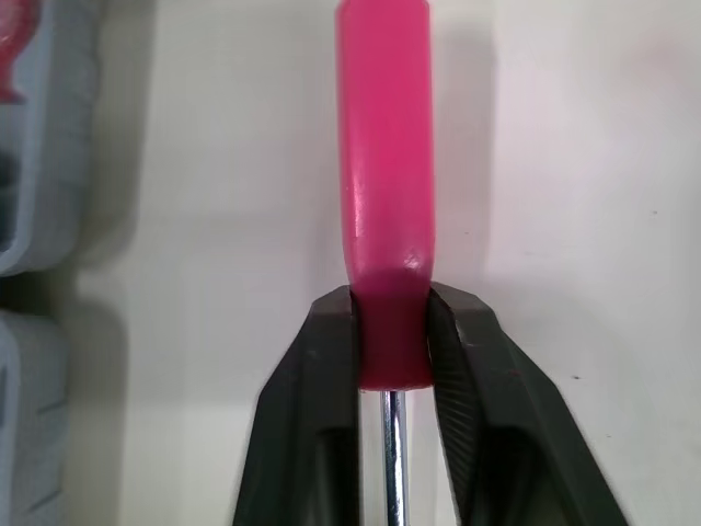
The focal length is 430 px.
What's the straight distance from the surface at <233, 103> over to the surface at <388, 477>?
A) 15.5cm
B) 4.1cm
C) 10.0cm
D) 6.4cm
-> C
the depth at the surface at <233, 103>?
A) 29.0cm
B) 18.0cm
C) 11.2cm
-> C
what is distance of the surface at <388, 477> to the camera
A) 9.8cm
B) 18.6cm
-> A
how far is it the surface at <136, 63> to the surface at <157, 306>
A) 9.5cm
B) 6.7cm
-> B
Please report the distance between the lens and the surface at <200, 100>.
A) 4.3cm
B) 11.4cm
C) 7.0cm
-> B
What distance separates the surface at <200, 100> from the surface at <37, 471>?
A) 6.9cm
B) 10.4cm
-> B
